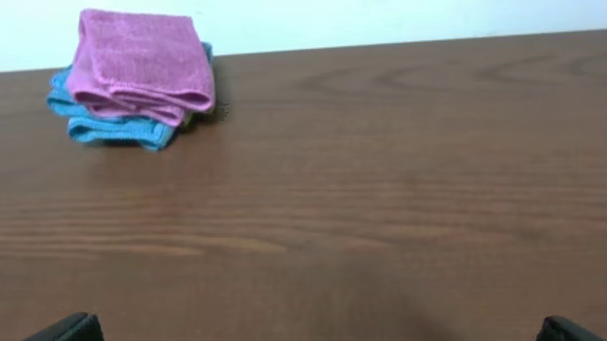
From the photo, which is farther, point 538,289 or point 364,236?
point 364,236

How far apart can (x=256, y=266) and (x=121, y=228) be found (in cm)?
12.0

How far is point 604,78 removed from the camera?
478 mm

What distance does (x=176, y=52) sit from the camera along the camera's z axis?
1.455 ft

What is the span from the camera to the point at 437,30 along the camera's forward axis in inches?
24.25

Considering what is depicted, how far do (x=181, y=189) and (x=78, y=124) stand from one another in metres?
0.122

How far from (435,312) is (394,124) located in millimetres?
213

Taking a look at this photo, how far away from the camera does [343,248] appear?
325 mm

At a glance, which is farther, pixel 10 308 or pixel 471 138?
pixel 471 138

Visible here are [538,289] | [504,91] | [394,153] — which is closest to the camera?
[538,289]

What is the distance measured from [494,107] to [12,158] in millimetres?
476

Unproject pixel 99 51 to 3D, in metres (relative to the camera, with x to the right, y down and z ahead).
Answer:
(-0.177, -0.104, 0.411)

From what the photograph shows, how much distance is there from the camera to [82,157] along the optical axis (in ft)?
1.475

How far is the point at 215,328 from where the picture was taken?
28.3cm

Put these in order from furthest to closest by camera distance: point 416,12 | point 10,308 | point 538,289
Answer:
point 416,12, point 10,308, point 538,289

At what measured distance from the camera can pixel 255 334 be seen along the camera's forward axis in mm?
277

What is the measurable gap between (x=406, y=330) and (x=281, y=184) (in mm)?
164

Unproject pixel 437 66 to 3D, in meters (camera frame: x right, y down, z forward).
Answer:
(0.155, -0.119, 0.535)

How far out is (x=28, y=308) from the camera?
0.309 m

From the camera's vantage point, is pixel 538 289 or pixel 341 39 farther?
pixel 341 39

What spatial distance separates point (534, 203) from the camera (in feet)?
1.122

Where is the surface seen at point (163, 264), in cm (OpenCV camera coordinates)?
(-9.8, 6.6, 32.9)

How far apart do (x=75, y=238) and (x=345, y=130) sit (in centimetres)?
24.9
